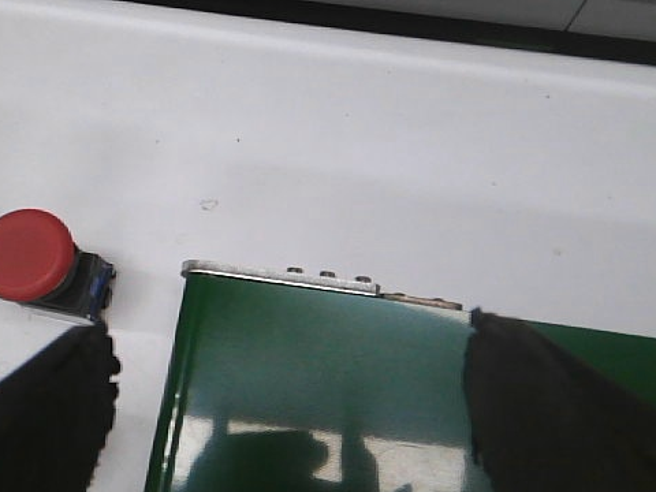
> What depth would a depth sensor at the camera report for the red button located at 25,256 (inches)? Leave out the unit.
10.2
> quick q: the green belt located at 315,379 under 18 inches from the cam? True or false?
true
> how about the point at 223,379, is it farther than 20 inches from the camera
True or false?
false
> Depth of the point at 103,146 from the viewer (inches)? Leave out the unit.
13.9
